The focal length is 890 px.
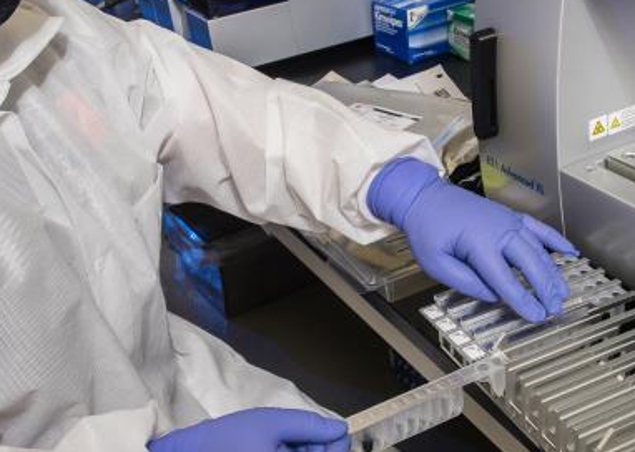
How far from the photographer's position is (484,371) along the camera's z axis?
2.82 ft

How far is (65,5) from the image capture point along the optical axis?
111cm

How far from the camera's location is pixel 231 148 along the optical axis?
1161 millimetres

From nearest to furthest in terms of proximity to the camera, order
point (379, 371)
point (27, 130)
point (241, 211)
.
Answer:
1. point (27, 130)
2. point (241, 211)
3. point (379, 371)

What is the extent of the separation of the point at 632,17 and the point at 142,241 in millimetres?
594

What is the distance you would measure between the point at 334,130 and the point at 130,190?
268mm

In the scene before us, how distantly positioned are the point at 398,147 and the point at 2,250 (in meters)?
0.50

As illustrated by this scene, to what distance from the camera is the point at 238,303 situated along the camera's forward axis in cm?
219

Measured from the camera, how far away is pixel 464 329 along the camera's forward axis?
3.03 ft

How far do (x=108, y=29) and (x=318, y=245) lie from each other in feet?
1.33

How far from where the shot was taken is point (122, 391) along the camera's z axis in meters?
0.97

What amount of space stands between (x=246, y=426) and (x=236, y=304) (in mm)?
1358

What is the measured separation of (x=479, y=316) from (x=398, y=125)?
482mm

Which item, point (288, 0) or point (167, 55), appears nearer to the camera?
point (167, 55)

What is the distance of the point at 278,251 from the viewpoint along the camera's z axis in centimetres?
211

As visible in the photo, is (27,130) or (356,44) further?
(356,44)

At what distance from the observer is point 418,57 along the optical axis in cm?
166

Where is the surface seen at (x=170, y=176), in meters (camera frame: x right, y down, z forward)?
(-0.20, -0.07, 1.23)

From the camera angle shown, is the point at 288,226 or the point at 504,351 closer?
the point at 504,351

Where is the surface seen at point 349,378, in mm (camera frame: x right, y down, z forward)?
(72, 340, 2013)

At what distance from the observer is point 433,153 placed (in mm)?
1161

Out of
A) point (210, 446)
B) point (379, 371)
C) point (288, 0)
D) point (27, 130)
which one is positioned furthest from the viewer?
point (379, 371)

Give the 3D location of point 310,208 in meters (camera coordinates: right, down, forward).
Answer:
(-0.01, -0.02, 1.15)
